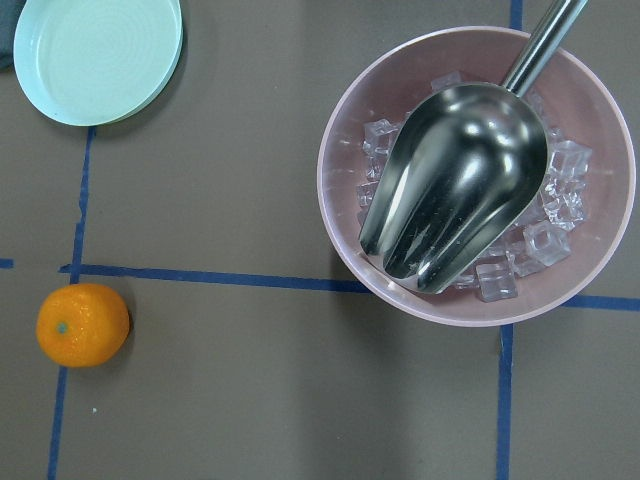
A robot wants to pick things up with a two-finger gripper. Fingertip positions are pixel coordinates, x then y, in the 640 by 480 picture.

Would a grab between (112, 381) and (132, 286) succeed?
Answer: No

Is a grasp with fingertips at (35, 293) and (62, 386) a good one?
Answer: No

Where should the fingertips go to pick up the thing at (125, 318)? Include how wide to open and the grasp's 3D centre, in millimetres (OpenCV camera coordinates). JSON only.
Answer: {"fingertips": [[87, 274], [92, 374]], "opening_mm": 90, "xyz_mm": [-210, 78, 420]}

